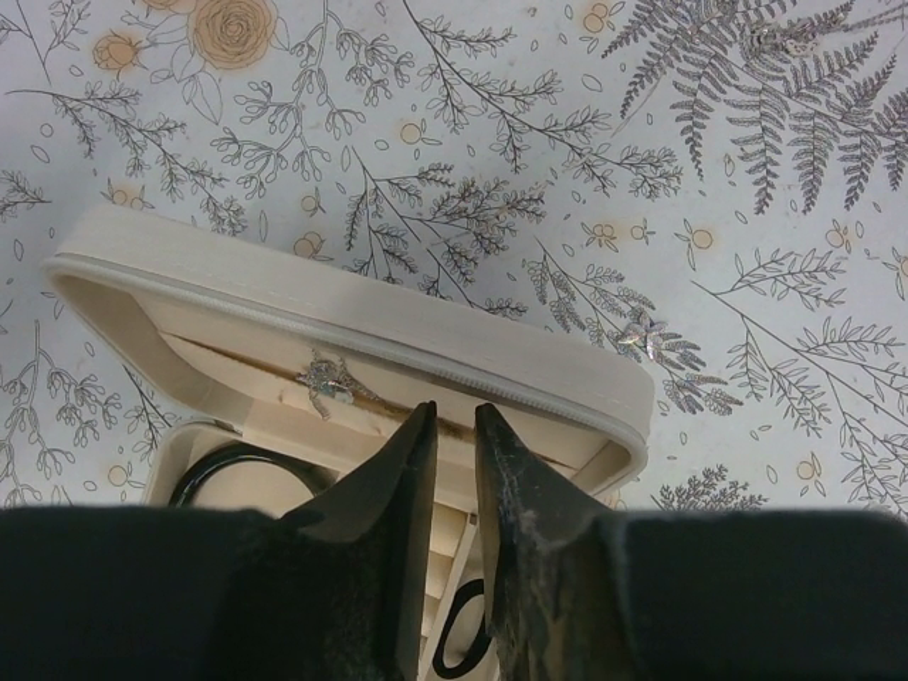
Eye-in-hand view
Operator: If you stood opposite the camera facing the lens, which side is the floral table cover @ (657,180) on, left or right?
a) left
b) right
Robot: a)
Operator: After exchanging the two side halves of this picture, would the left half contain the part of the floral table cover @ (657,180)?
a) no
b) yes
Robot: b)
